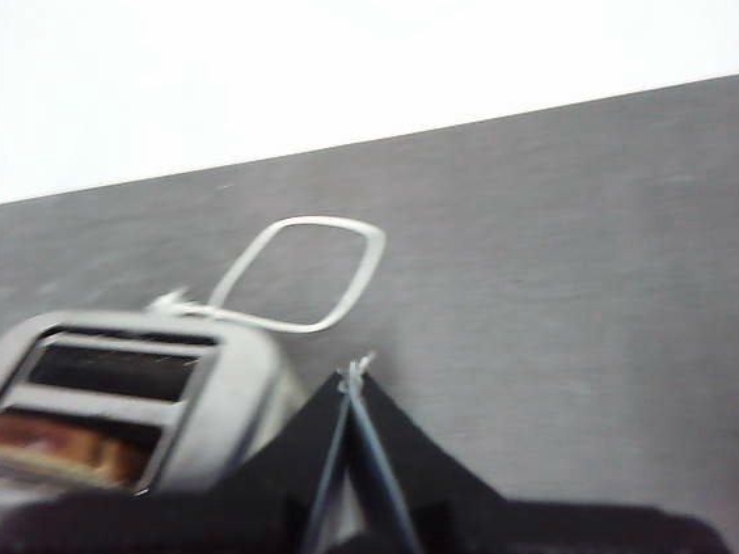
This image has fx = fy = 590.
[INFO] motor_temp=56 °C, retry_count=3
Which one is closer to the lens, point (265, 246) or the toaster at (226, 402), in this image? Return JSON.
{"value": "toaster at (226, 402)"}

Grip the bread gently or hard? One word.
Gently

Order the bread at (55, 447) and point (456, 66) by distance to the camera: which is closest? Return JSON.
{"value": "bread at (55, 447)"}

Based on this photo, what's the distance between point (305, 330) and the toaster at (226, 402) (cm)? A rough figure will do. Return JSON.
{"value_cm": 25}

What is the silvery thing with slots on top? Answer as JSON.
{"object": "toaster"}

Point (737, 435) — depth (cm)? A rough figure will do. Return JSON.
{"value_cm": 47}

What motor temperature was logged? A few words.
56 °C

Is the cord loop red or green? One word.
White

